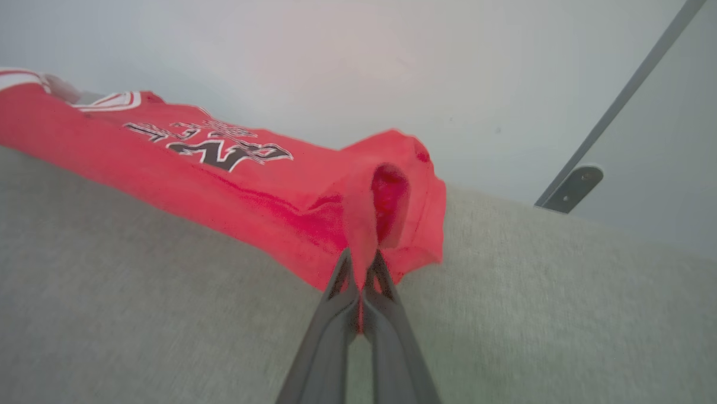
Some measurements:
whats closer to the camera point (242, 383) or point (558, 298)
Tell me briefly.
point (242, 383)

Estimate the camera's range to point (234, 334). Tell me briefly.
Roughly 15.7 cm from the viewpoint.

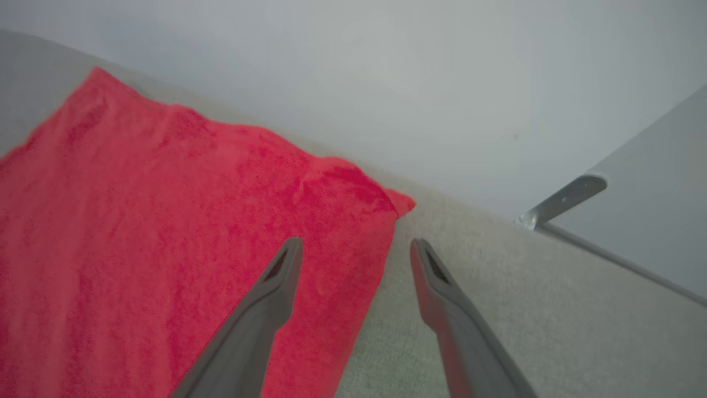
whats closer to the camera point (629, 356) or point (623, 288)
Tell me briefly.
point (629, 356)

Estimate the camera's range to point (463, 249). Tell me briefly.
Roughly 20.8 cm from the viewpoint.

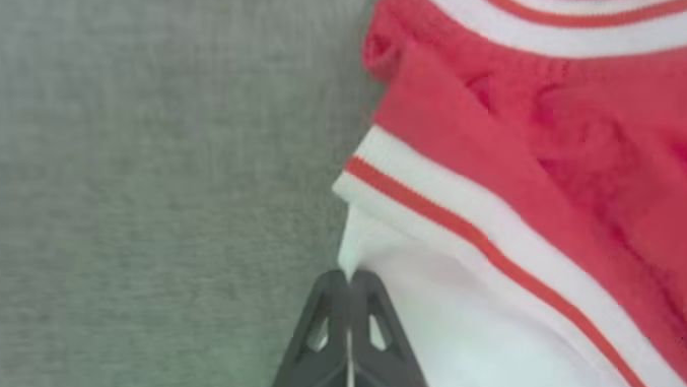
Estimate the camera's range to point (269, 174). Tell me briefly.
Roughly 12.9 cm from the viewpoint.

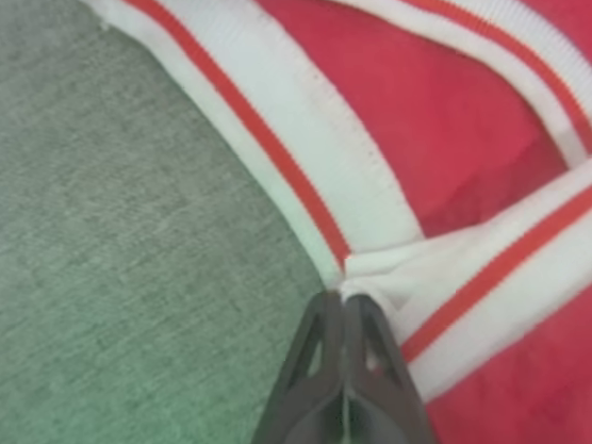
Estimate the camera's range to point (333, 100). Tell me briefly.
Roughly 10.3 cm from the viewpoint.

